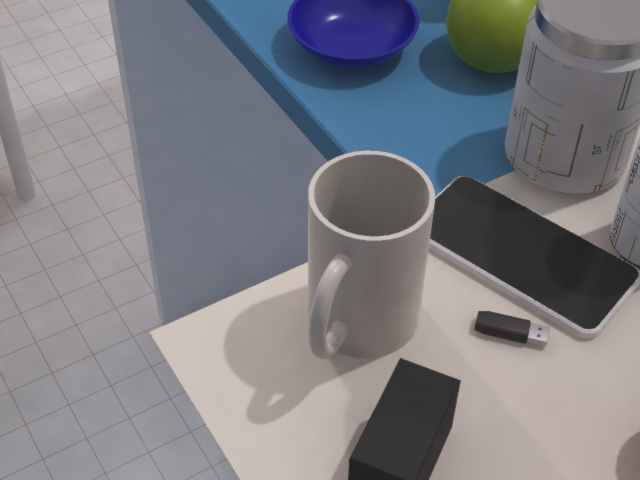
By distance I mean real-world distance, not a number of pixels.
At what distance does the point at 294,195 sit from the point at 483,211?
75.4cm

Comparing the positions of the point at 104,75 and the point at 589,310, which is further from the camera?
the point at 104,75

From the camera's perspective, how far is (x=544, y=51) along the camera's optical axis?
25.88 inches

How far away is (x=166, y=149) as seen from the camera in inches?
49.54

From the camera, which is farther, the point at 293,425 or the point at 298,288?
the point at 298,288

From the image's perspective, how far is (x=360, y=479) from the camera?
0.54 metres

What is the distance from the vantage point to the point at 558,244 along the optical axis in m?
0.69

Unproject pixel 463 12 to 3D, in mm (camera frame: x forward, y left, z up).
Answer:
(778, -106, 167)

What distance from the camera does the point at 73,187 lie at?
1.66 m

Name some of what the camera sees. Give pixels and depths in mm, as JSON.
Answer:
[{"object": "phone", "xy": [530, 257], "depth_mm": 678}, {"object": "plug", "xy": [511, 328], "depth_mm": 638}]

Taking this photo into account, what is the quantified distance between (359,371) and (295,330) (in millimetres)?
49

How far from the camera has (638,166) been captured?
63.9cm

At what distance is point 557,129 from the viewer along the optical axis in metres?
0.69

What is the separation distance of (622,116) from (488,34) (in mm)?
138

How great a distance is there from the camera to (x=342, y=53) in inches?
32.55

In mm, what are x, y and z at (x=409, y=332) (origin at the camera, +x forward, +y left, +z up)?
(635, -54, -56)

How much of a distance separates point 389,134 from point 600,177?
0.15m

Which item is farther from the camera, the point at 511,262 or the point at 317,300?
the point at 511,262
